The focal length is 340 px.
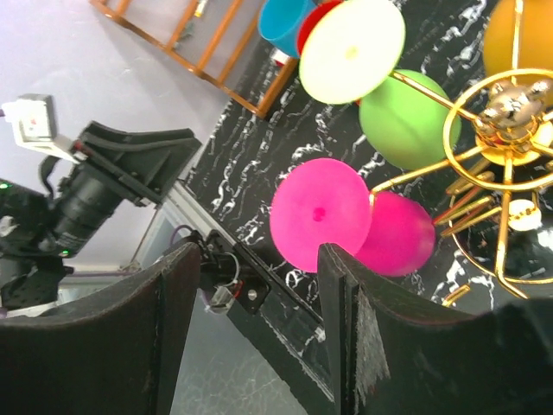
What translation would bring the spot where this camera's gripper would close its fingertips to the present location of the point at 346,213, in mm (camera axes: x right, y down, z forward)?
(51, -15, 65)

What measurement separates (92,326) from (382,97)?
267 mm

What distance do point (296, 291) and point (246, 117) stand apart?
14.90 inches

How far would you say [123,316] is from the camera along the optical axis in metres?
0.072

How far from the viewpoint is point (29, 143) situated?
328 mm

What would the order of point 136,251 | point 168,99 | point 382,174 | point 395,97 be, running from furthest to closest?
point 136,251
point 168,99
point 382,174
point 395,97

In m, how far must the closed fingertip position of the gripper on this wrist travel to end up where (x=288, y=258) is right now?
0.085

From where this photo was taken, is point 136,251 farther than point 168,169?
Yes

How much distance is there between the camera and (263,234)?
2.114 ft

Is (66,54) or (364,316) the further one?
(66,54)

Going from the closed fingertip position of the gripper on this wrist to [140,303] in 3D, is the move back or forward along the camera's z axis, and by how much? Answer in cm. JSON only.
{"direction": "back", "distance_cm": 6.7}

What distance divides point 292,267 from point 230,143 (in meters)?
0.312

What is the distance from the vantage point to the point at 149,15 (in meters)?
0.611

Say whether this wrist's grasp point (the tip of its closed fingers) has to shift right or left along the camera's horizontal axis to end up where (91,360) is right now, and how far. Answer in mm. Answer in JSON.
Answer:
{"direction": "left", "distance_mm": 25}

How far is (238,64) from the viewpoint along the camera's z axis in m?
0.751

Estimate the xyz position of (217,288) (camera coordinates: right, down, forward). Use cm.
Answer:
(-12.2, 15.8, 69.1)

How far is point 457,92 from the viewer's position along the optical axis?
47.3 centimetres

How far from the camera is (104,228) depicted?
80.0 centimetres

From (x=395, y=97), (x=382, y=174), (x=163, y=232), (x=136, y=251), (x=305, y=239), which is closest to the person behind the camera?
(x=305, y=239)

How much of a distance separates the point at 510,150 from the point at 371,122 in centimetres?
13.1

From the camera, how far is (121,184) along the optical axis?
36.5 cm

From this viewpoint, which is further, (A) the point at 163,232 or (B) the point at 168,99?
(A) the point at 163,232

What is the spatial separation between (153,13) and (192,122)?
0.237 metres

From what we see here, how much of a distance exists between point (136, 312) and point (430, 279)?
0.453 meters

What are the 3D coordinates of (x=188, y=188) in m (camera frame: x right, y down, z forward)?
(-0.209, -0.052, 0.806)

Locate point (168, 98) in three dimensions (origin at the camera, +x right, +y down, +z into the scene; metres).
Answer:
(-0.233, -0.241, 0.724)

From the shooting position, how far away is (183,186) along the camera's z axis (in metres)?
0.820
